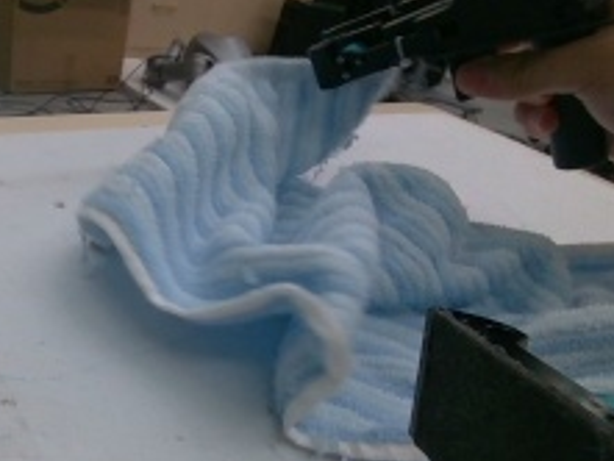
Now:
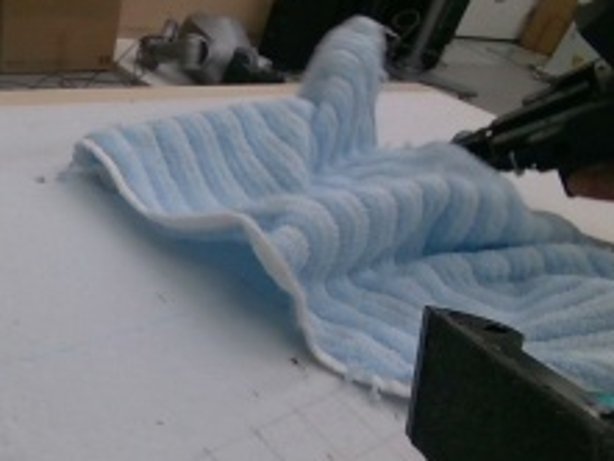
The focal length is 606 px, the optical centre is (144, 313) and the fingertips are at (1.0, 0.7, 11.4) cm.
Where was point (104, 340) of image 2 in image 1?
[124, 359]
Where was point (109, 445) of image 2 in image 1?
[133, 459]
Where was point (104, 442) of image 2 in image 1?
[128, 457]
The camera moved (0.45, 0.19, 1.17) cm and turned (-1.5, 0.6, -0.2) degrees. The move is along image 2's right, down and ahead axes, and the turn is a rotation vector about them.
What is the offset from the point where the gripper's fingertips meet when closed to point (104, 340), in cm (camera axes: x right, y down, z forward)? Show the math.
Match in image 1: (124, 359)
Lens distortion: small
Corrected for the turn = (124, 359) rotated by (1.5, -0.6, 0.2) degrees = (118, 343)
Disparity in x = 118 - 104 = 14 px
Pixels from centre = 118 - 144 = -26 px
Depth = (focal length · move right - pixels from centre · move ahead) / disparity = (606 · 0.45 - (-26) · 1.17) / 14 = (272.7 - (-30.42)) / 14 = 303.12 / 14 = 21.7 cm
Right of the camera = (x - centre x) · depth / focal length = (104 - 144) · 21.7 / 606 = -1.4 cm
Down from the camera = (y - centre y) · depth / focal length = (340 - 313) · 21.7 / 606 = 1.0 cm
Offset = (right, down, depth) - fingertips = (-1.4, 1.0, 21.7) - (1.0, 0.7, 11.4) = (-2.4, 0.3, 10.3) cm
Between the fingers? no
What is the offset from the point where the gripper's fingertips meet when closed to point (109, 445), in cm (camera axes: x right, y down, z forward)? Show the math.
Match in image 1: (133, 459)
Lens distortion: small
Corrected for the turn = (133, 459) rotated by (1.5, -0.6, 0.2) degrees = (126, 442)
Disparity in x = 126 - 109 = 17 px
Pixels from centre = 126 - 144 = -18 px
Depth = (focal length · move right - pixels from centre · move ahead) / disparity = (606 · 0.45 - (-18) · 1.17) / 17 = (272.7 - (-21.06)) / 17 = 293.76 / 17 = 17.3 cm
Right of the camera = (x - centre x) · depth / focal length = (109 - 144) · 17.3 / 606 = -1.0 cm
Down from the camera = (y - centre y) · depth / focal length = (445 - 313) · 17.3 / 606 = 3.8 cm
Offset = (right, down, depth) - fingertips = (-1.0, 3.8, 17.3) - (1.0, 0.7, 11.4) = (-2.0, 3.1, 5.9) cm
Between the fingers? no
